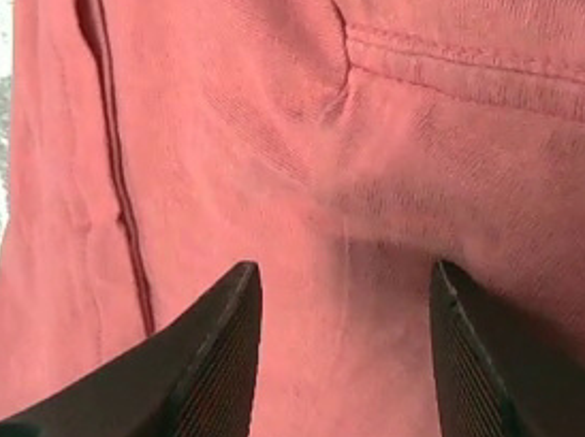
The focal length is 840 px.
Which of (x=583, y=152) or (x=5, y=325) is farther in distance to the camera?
(x=5, y=325)

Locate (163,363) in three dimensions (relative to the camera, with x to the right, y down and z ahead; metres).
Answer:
(-0.015, 0.016, 0.098)

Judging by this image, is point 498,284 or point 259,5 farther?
point 259,5

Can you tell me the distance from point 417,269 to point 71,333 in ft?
0.594

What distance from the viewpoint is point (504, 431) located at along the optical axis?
7.9cm

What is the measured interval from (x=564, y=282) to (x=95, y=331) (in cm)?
19.1

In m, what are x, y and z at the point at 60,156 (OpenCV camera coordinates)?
(-0.074, -0.020, 0.276)

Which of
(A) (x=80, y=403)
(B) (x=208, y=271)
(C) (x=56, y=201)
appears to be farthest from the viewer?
(C) (x=56, y=201)

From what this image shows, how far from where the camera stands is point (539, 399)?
84 mm

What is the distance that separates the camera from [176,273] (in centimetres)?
23.2

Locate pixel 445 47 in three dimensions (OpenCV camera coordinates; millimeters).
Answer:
(26, -29, 138)

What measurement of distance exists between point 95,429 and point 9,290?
0.285 metres

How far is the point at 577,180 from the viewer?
0.406 ft

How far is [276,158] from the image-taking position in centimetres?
18.0

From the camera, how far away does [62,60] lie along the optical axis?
25.8 centimetres

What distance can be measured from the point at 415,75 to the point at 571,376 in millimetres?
69

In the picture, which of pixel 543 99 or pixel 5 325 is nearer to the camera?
pixel 543 99

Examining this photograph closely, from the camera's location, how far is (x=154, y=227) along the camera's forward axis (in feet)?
0.779

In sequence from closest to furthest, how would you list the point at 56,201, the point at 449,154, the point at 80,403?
the point at 80,403 → the point at 449,154 → the point at 56,201

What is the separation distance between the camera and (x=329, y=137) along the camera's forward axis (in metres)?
0.165

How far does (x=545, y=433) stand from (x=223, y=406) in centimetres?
4.6

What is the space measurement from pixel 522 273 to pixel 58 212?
190 mm

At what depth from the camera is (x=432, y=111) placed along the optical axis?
143 millimetres
